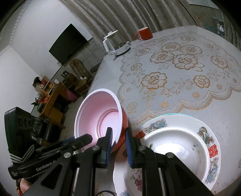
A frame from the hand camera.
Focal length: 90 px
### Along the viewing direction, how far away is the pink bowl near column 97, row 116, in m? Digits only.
0.190

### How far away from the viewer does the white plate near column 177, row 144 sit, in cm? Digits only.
13.2

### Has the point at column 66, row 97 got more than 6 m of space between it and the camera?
no

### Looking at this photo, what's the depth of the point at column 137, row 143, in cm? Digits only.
8.9

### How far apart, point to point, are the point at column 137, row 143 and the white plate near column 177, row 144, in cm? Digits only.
10.4

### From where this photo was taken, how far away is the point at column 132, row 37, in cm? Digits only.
140.9

